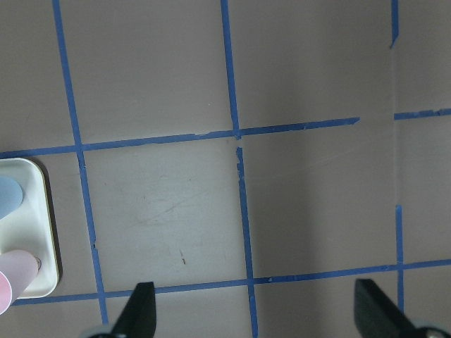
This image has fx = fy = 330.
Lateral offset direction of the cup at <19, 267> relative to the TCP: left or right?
left
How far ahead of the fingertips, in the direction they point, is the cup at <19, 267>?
29.4 centimetres
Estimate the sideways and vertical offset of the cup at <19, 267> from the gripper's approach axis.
left: 31.4 centimetres; down: 11.6 centimetres
